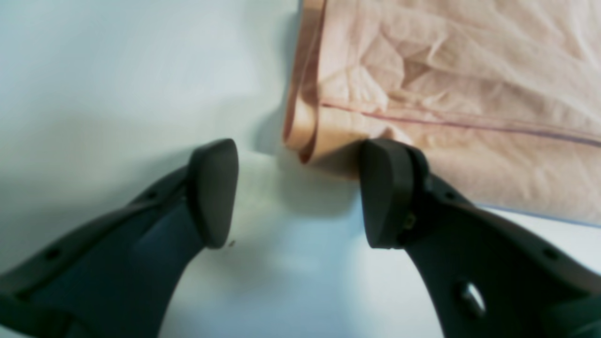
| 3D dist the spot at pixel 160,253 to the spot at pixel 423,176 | 3.1 inches |
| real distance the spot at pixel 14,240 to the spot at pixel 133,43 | 4.4 inches |
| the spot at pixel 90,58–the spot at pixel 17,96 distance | 1.6 inches |
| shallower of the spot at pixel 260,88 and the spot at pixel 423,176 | the spot at pixel 423,176 |
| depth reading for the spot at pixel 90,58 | 5.4 inches |
